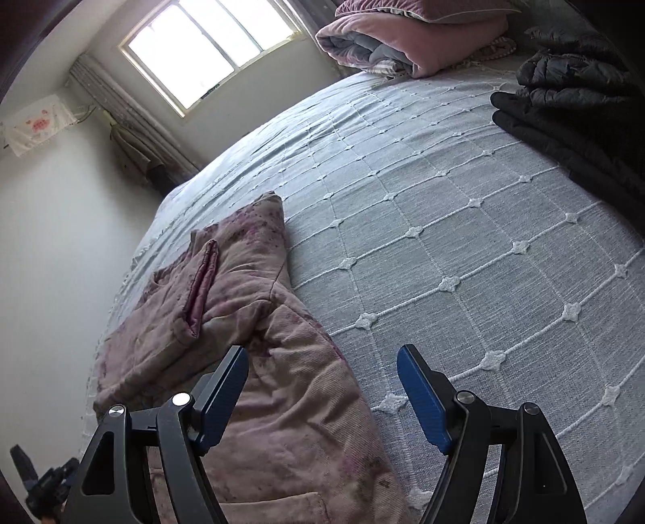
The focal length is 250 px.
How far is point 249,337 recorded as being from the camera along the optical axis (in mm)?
205

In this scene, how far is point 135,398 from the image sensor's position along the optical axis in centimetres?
23.7

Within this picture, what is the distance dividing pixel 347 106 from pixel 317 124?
0.103 m

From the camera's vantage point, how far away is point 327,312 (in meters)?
0.217

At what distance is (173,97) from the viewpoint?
1.510 m

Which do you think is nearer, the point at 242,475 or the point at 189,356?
the point at 242,475

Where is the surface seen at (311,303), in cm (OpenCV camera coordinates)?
(-1.2, 1.9, 23.2)

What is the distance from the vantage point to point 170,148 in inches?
66.55

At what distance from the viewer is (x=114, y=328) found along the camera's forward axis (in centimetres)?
57.4

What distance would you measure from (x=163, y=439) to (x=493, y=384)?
6.57 inches

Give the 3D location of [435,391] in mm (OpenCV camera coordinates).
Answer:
(39, 38, 76)

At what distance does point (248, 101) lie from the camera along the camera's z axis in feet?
5.526

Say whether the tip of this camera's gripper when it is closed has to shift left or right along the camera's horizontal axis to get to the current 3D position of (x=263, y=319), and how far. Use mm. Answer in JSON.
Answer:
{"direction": "left", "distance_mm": 51}

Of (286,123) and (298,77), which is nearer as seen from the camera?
(286,123)

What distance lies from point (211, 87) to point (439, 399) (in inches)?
100.54

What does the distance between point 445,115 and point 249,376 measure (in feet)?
1.508

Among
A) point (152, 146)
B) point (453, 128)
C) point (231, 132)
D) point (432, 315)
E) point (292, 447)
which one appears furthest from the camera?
point (231, 132)

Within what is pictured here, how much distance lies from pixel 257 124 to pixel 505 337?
93.37 inches

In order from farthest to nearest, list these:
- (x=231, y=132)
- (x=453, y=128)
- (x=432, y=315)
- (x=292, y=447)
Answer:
(x=231, y=132) > (x=453, y=128) > (x=432, y=315) > (x=292, y=447)

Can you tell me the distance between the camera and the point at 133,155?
4.619 feet

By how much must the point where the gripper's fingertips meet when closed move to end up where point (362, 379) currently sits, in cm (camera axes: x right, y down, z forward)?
(2.6, 3.2, 3.8)

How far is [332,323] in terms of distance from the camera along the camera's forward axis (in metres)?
0.208

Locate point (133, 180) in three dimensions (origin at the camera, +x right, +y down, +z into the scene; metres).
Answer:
(-1.743, -0.933, 1.645)

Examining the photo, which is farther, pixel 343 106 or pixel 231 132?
pixel 231 132

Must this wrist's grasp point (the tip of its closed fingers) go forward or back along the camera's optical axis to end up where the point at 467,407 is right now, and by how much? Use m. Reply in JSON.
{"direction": "back", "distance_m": 0.065}

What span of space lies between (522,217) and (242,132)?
2353 millimetres

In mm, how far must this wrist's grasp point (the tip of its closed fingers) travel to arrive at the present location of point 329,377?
24
